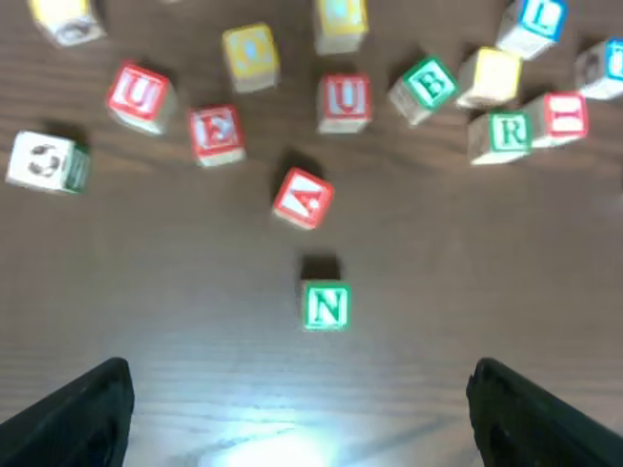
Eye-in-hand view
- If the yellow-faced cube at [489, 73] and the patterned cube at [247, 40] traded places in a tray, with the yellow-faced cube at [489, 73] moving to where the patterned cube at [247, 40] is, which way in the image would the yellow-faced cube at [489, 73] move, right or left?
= left
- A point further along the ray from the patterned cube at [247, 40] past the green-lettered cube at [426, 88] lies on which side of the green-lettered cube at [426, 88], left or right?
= right
